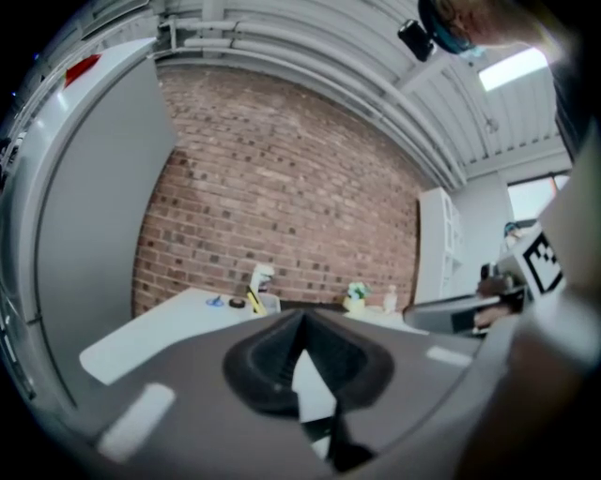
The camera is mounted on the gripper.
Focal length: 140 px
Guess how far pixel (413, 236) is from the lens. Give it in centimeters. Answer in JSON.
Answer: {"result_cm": 121.8}
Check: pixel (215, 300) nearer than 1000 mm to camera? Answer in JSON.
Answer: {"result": true}
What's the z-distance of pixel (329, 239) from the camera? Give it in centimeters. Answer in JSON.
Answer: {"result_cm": 85.1}
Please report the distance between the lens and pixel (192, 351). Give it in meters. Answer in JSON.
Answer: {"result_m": 0.038}
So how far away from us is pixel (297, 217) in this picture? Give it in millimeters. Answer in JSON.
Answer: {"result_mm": 789}
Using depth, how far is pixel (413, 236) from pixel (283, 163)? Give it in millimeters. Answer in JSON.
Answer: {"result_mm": 1388}
